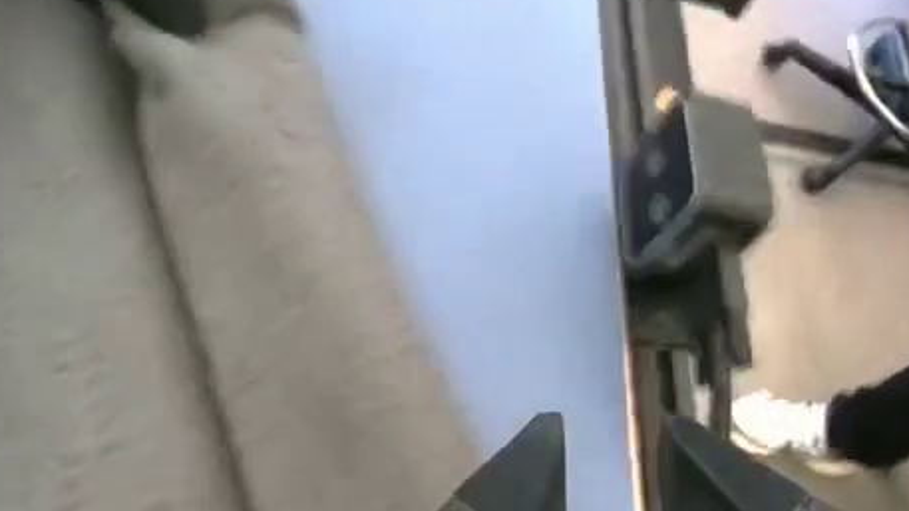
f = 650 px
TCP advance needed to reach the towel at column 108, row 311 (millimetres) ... 58
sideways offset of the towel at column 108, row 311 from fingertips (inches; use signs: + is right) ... -4.8
